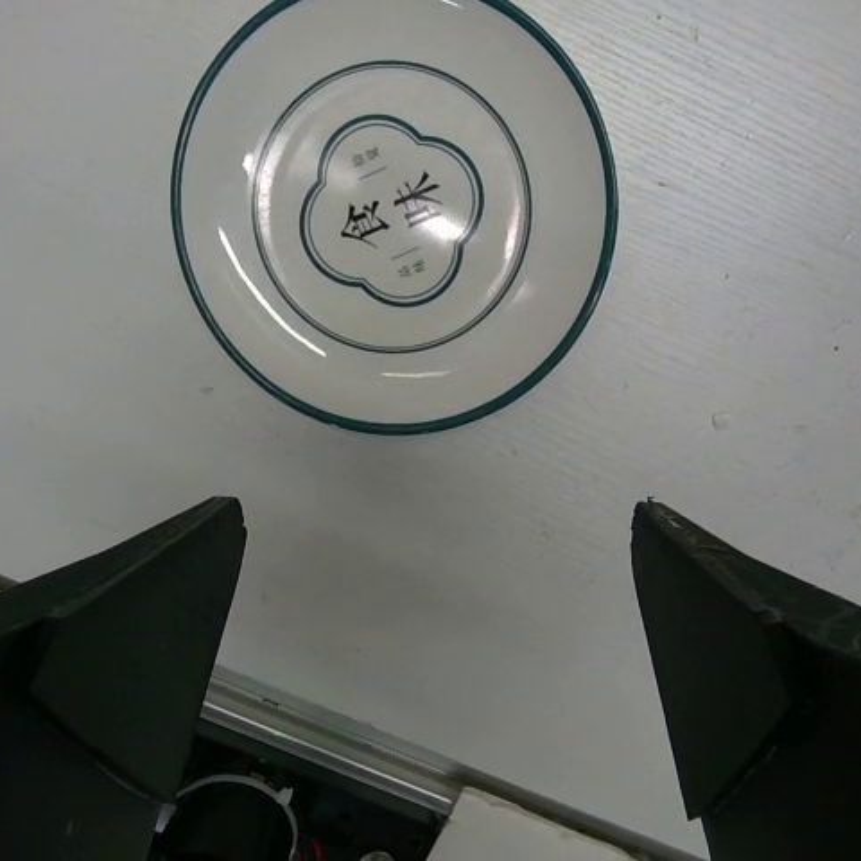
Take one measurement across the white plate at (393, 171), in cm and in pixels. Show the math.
Real size ≈ 18.8 cm
Edge pixels: (173, 217), (616, 217)
Size in pixels = 616 - 173 = 443 px
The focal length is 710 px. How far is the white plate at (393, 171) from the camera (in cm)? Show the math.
Distance = focal length * real size / size in pixels = 710 * 18.8 / 443 = 30.1 cm
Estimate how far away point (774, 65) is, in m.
0.28
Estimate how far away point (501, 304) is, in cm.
30.4
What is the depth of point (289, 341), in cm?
31.5
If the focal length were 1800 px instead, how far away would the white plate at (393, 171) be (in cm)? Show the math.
Distance = focal length * real size / size in pixels = 1800 * 18.8 / 443 = 76.4 cm
